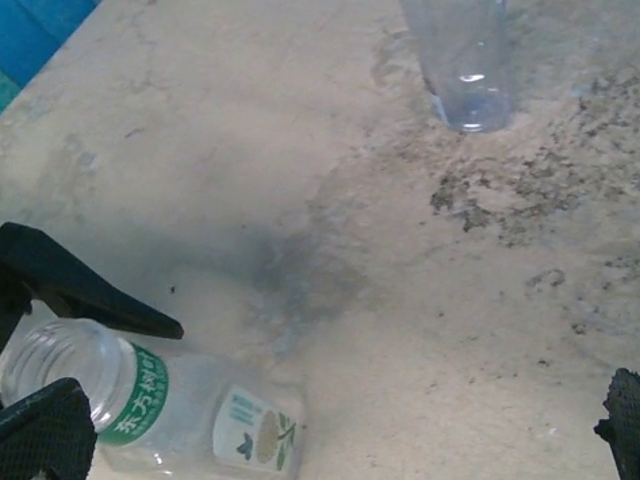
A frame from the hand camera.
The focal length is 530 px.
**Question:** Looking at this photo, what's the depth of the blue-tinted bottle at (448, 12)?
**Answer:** 27.8 centimeters.

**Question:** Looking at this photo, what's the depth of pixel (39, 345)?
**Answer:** 20.7 centimeters.

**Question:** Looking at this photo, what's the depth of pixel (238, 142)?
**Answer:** 45.9 centimeters.

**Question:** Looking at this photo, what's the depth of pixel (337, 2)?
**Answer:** 50.6 centimeters.

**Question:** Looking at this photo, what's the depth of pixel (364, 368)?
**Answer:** 31.3 centimeters.

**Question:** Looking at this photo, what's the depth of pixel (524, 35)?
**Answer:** 39.1 centimeters.

